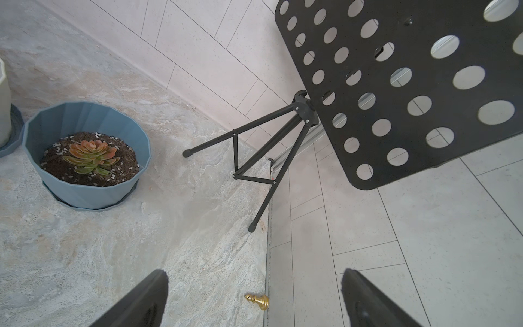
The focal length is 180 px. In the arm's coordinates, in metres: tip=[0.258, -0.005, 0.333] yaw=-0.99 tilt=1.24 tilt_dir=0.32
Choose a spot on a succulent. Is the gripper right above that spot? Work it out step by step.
Succulent: pixel (93, 153)
Spot straight below the gripper: (136, 316)
Offset right in the picture ≈ -0.146 m
Offset up in the picture ≈ 0.182 m
Picture right, in the arm's axes = (cos(yaw), sin(yaw)) = (cos(-0.99), sin(-0.99)) = (0.549, -0.836)
Picture up, in the arm's axes = (-sin(yaw), cos(yaw)) = (0.836, 0.549)
Move = offset right * picture right + offset up * picture up = -0.146 * (0.549, -0.836) + 0.182 * (0.836, 0.549) = (0.072, 0.222) m
Goal = tip + move = (0.258, -0.005) + (0.072, 0.222) = (0.330, 0.217) m
Distance to move = sqrt(0.072^2 + 0.222^2) = 0.233 m
Lined up (within 0.02 m)? 0.233 >= 0.02, so no
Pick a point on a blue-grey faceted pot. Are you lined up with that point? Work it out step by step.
Blue-grey faceted pot: pixel (68, 118)
Spot straight below the gripper: (136, 316)
Offset right in the picture ≈ -0.197 m
Offset up in the picture ≈ 0.219 m
Picture right, in the arm's axes = (cos(yaw), sin(yaw)) = (cos(-0.99), sin(-0.99)) = (0.549, -0.836)
Picture up, in the arm's axes = (-sin(yaw), cos(yaw)) = (0.836, 0.549)
Move = offset right * picture right + offset up * picture up = -0.197 * (0.549, -0.836) + 0.219 * (0.836, 0.549) = (0.075, 0.285) m
Goal = tip + move = (0.258, -0.005) + (0.075, 0.285) = (0.333, 0.280) m
Distance to move = sqrt(0.075^2 + 0.285^2) = 0.295 m
Lined up (within 0.02 m)? 0.295 >= 0.02, so no
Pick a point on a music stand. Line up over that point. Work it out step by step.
Music stand: pixel (384, 131)
Spot straight below the gripper: (136, 316)
Offset right in the picture ≈ 0.178 m
Offset up in the picture ≈ 0.184 m
Picture right, in the arm's axes = (cos(yaw), sin(yaw)) = (cos(-0.99), sin(-0.99)) = (0.549, -0.836)
Picture up, in the arm's axes = (-sin(yaw), cos(yaw)) = (0.836, 0.549)
Move = offset right * picture right + offset up * picture up = 0.178 * (0.549, -0.836) + 0.184 * (0.836, 0.549) = (0.252, -0.048) m
Goal = tip + move = (0.258, -0.005) + (0.252, -0.048) = (0.510, -0.053) m
Distance to move = sqrt(0.252^2 + (-0.048)^2) = 0.257 m
Already lined up (within 0.02 m)? 0.257 >= 0.02, so no
